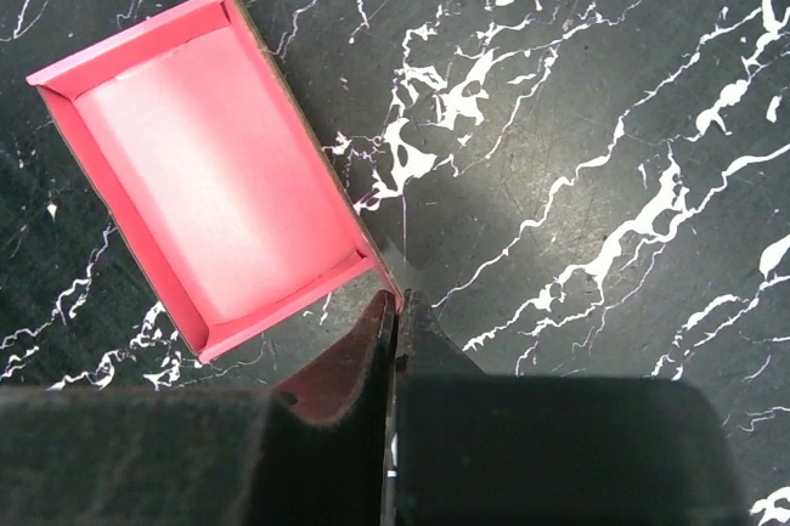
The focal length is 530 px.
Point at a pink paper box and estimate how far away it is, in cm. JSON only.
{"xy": [180, 119], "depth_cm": 23.3}
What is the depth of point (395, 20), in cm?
23.4
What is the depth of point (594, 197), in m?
0.240
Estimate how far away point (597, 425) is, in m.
0.032
